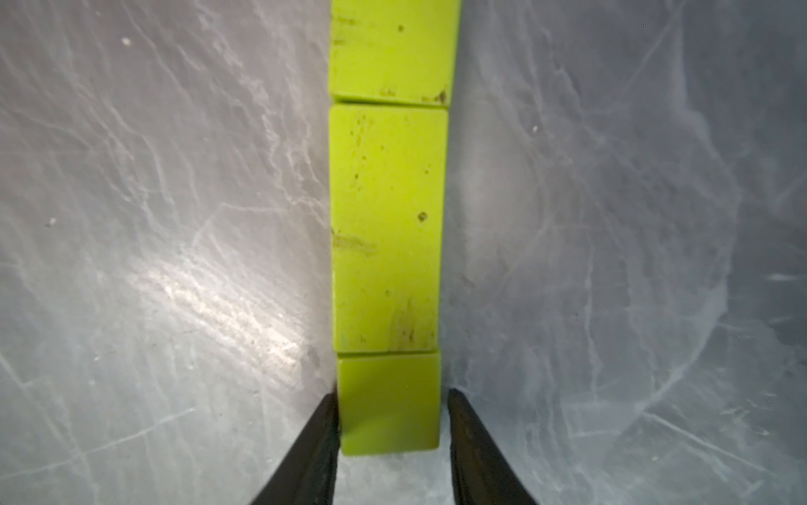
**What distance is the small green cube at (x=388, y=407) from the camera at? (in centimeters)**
About 8.3 cm.

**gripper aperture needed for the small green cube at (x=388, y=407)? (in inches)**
Something like 1.2 in.

